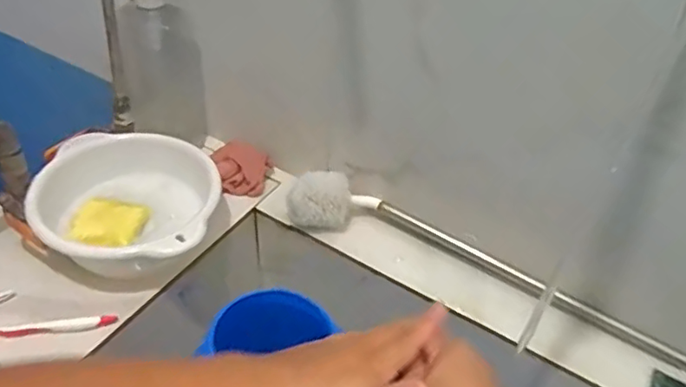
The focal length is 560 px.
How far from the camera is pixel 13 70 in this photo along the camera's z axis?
52.59 inches

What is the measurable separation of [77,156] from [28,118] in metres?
0.872

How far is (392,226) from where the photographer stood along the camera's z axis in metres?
0.745

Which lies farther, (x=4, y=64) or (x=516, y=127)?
(x=4, y=64)

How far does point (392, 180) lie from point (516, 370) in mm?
274

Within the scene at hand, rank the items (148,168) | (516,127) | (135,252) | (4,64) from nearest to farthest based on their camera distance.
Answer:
(135,252)
(516,127)
(148,168)
(4,64)

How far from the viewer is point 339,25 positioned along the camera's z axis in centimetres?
64.9

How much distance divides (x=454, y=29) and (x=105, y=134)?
1.466ft

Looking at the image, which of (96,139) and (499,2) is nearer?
(499,2)

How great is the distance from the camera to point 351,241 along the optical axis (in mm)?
727

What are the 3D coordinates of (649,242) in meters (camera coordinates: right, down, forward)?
(0.339, 0.054, 0.619)

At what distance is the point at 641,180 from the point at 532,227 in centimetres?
12.8

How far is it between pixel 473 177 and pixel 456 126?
0.226ft

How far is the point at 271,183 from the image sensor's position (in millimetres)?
794

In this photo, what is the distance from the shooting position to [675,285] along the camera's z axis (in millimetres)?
619

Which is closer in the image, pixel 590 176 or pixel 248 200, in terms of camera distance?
pixel 590 176

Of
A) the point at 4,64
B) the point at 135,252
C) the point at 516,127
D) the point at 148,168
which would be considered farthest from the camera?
the point at 4,64

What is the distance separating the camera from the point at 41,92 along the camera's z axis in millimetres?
1382

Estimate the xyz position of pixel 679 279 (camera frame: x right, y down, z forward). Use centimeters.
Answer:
(37.1, 9.5, 61.6)

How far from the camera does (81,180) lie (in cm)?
70.4

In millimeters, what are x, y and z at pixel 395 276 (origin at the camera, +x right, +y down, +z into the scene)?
(66, 103, 699)

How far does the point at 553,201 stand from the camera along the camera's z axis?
65.0 centimetres

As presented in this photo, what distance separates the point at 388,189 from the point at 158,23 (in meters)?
0.354
